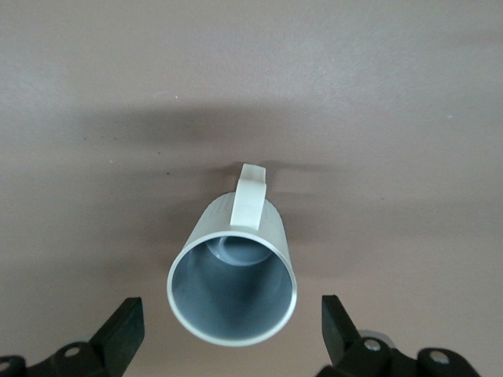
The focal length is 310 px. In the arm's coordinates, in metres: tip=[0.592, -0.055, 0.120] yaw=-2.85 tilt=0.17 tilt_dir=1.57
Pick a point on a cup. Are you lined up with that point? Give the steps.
Cup: pixel (233, 284)
Going straight down, the gripper lands at: (246, 220)
Offset right in the image ≈ -0.010 m
Offset up in the image ≈ -0.046 m
Image right, in the arm's axes = (cos(yaw), sin(yaw)) = (cos(-2.85), sin(-2.85)) = (-0.958, -0.287)
Image up, in the arm's axes = (-sin(yaw), cos(yaw)) = (0.287, -0.958)
Move = offset right × image right + offset up × image up = -0.010 × (-0.958, -0.287) + (-0.046) × (0.287, -0.958) = (-0.004, 0.047) m
New position = tip + move = (0.592, -0.055) + (-0.004, 0.047) = (0.588, -0.008) m
Length of the move = √((-0.004)² + 0.047²) = 0.047 m
Lined up (within 0.02 m)? 0.047 ≥ 0.02, so no
